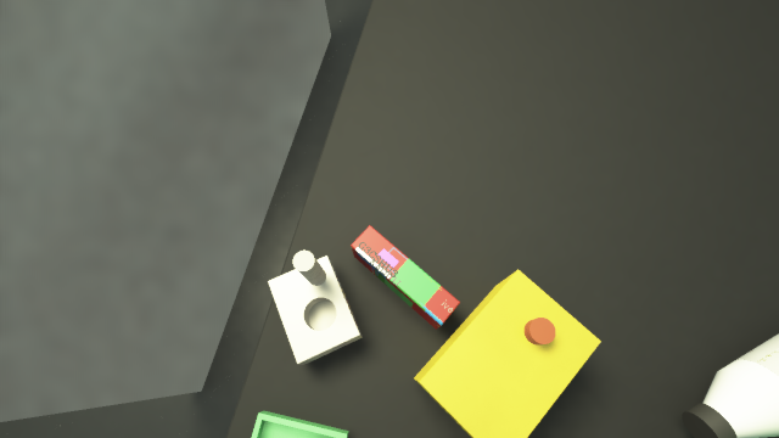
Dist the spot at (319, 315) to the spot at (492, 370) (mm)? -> 142 millimeters.
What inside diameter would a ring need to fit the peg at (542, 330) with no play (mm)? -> 17 millimeters.
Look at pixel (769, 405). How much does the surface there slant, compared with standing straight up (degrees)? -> 67°.
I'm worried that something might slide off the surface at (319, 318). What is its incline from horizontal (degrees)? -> 0°.
